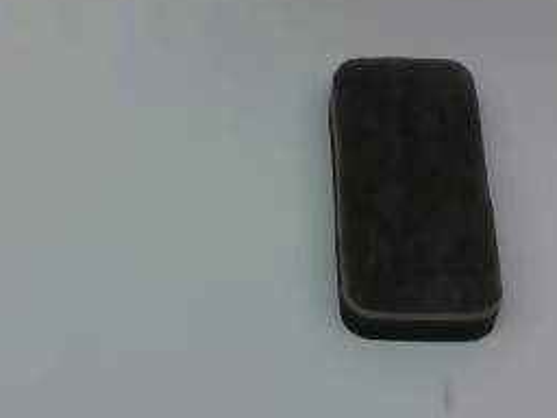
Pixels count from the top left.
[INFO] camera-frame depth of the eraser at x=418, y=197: 18 inches
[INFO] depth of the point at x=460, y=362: 17 inches
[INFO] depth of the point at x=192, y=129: 19 inches
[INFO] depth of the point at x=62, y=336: 17 inches
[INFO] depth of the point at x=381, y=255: 17 inches
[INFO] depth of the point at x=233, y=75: 19 inches
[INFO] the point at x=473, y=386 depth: 17 inches
